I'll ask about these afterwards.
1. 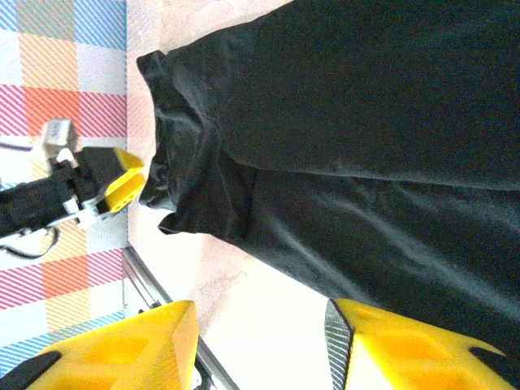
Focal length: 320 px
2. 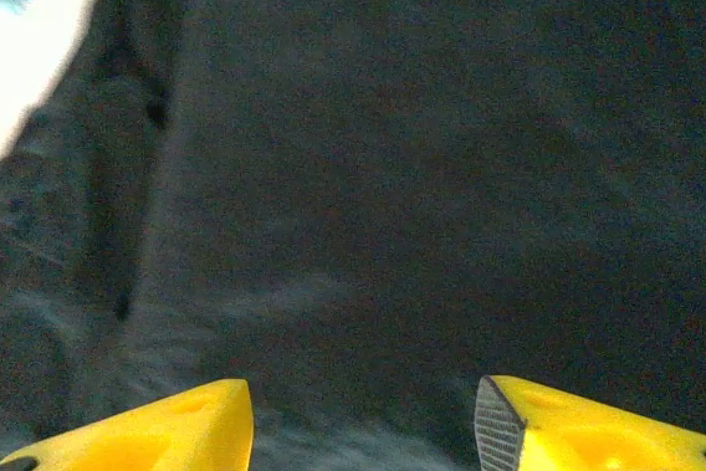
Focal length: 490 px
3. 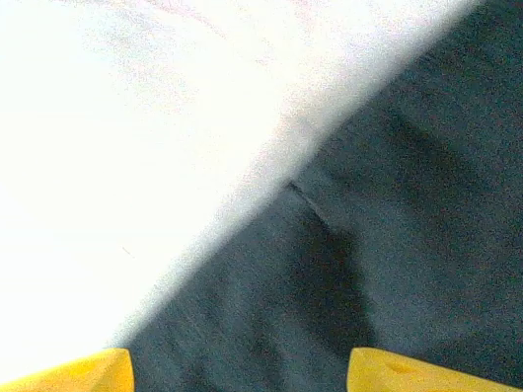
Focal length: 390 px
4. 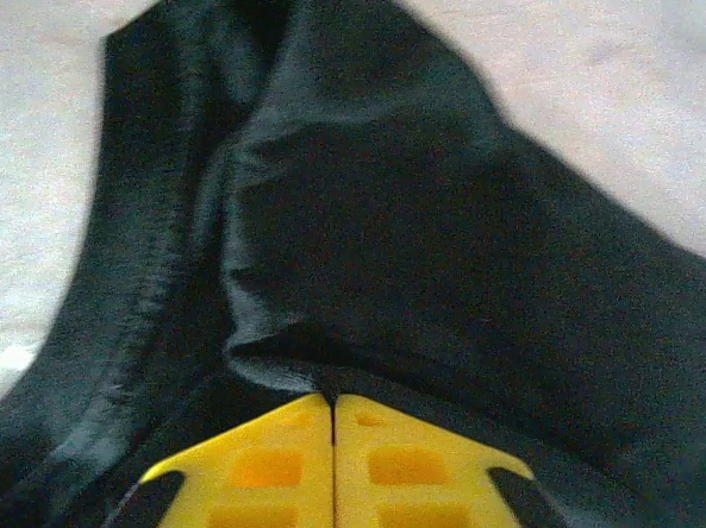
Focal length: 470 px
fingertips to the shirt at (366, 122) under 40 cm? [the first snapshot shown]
yep
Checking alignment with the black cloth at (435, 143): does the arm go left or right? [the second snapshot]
right
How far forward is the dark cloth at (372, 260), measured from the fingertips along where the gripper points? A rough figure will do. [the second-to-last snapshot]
approx. 8 cm
